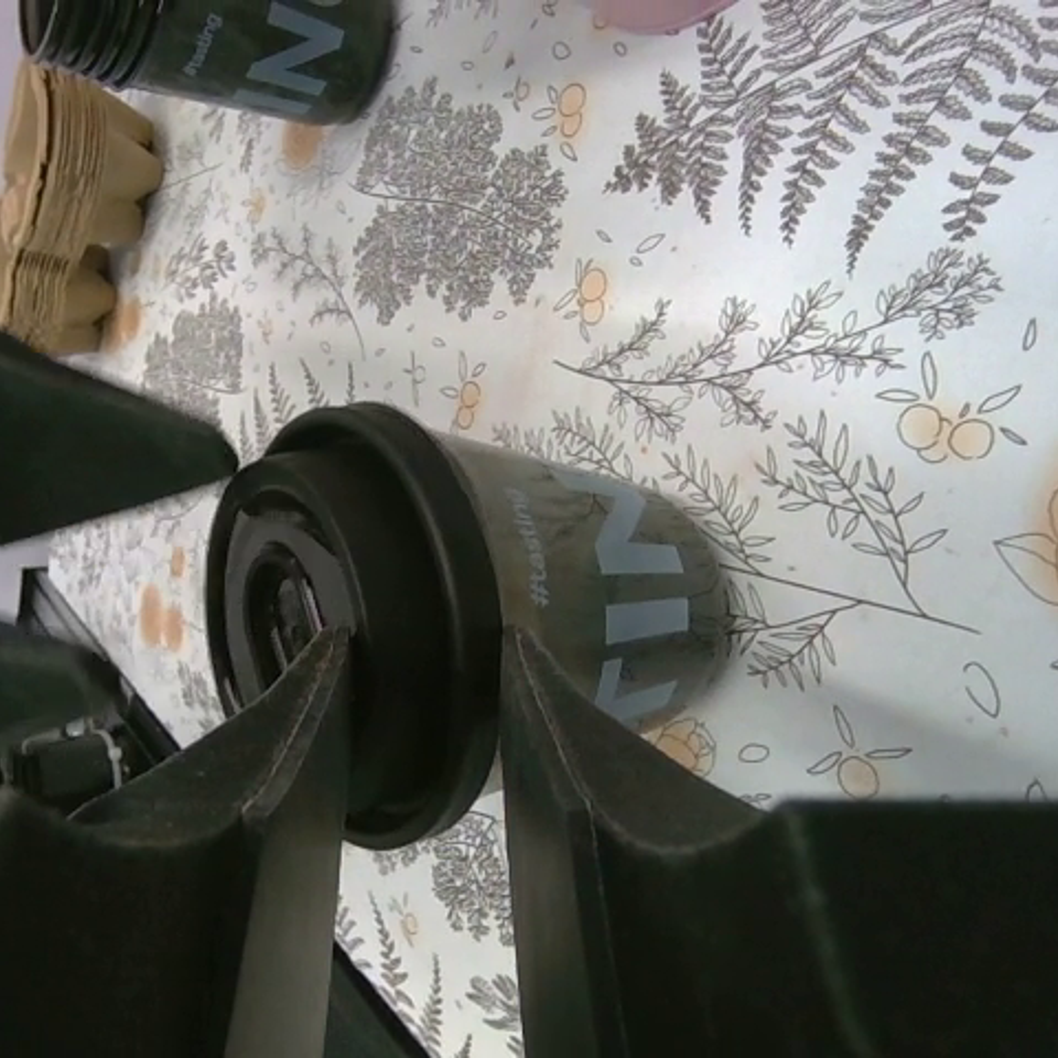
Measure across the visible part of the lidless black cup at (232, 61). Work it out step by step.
Real size ≈ 12.7 cm
Opposite edges: (40, 61), (386, 61)
Size in the image = 386 - 40 = 346 px
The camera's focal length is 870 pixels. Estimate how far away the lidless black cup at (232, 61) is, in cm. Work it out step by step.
Depth = focal length * real size / size in the image = 870 * 12.7 / 346 = 31.9 cm
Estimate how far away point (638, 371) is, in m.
0.240
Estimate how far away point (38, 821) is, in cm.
3.6
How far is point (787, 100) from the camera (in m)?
0.206
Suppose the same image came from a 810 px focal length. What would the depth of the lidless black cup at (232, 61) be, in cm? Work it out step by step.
Depth = focal length * real size / size in the image = 810 * 12.7 / 346 = 29.7 cm
